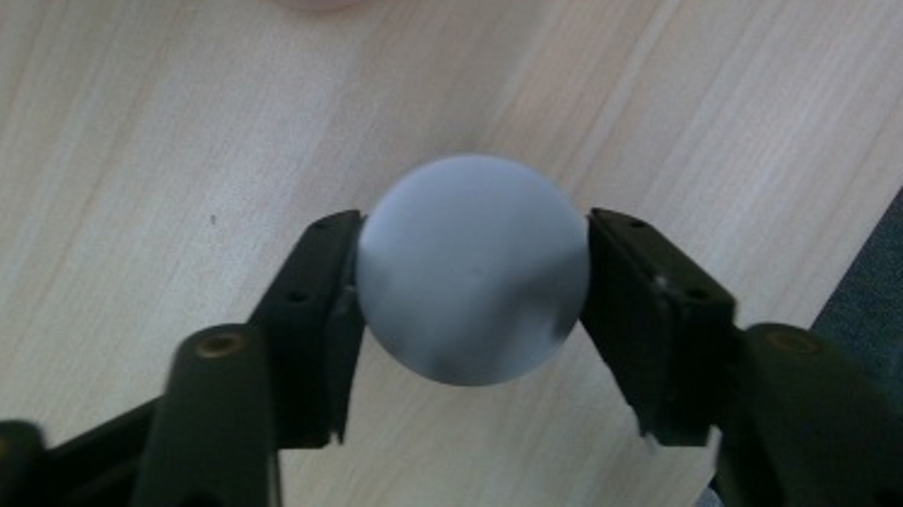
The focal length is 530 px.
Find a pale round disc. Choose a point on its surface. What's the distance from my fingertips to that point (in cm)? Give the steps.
Where the fingertips would meet: pixel (469, 252), depth: about 11.4 cm
Pale round disc: pixel (472, 247), depth: about 8.6 cm
Ahead = object depth - fingertip depth = 8.6 - 11.4 = -2.8 cm
Right of the fingertips: about -0.2 cm
Down from the fingertips: about -0.3 cm
Straight-line distance = sqrt(ahead^2 + right^2 + down^2) = sqrt((-2.8)^2 + (-0.2)^2 + (-0.3)^2) = 2.8 cm
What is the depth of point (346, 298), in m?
0.08
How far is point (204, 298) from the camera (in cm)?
14.2
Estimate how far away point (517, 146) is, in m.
0.14
